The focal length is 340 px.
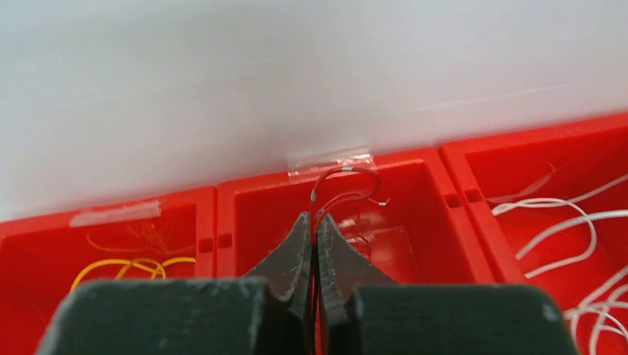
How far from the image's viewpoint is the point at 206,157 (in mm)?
170

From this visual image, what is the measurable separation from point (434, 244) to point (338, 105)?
9.2cm

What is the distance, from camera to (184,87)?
5.40 inches

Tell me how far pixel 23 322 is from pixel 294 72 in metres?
0.189

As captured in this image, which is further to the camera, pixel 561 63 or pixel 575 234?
pixel 575 234

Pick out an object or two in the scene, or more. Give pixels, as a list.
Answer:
- thin red cable (346, 170)

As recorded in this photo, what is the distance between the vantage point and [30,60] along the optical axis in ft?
0.394

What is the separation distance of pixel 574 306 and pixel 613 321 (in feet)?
0.064

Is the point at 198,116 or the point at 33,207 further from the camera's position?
the point at 33,207

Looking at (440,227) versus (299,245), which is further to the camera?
(440,227)

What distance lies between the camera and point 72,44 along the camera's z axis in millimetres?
118

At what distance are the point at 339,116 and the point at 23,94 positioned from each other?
127 mm

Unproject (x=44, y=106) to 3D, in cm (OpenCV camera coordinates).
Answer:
(-10.8, -2.8, 13.6)

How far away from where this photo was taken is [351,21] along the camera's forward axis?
0.404 feet

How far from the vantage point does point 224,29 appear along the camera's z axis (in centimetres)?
12.0

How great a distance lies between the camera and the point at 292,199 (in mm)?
185

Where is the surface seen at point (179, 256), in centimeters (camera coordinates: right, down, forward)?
(-8.4, 4.9, 21.1)

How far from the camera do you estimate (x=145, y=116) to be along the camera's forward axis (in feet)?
0.479
